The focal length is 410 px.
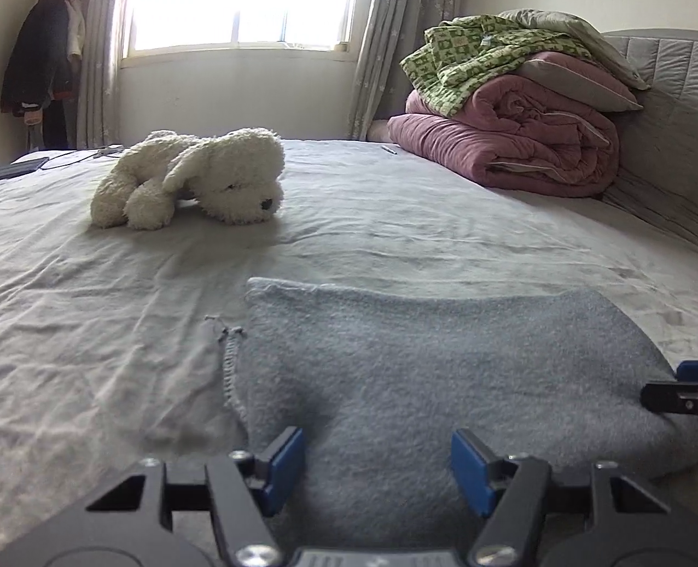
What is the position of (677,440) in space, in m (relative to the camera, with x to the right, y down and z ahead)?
(0.181, 0.080, 0.158)

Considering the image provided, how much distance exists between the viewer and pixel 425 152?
1.169 metres

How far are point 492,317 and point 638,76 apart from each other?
121.8 cm

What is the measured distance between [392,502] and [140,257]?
0.351 metres

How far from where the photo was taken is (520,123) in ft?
3.056

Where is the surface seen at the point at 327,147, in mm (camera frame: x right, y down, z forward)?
(-70, -434, 1251)

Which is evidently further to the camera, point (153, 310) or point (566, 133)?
point (566, 133)

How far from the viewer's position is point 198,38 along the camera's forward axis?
213.2cm

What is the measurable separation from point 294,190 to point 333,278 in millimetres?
348

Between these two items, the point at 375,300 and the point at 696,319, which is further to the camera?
the point at 696,319

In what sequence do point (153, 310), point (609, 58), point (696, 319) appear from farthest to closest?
point (609, 58) → point (696, 319) → point (153, 310)

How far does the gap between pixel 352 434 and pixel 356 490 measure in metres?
0.028

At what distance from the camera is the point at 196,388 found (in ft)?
0.700

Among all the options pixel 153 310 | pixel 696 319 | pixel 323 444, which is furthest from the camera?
pixel 696 319

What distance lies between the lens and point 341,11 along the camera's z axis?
7.349 ft

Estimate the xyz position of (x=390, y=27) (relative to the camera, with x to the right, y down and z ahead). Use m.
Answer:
(0.216, -1.528, 2.067)

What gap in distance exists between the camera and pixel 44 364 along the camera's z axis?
212 mm

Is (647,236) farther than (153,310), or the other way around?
(647,236)

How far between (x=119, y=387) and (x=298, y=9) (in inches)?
107.02

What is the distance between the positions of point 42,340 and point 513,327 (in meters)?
0.338

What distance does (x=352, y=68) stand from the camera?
228.6 cm

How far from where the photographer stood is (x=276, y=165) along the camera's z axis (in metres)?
0.504

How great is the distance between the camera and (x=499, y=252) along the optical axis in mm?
481
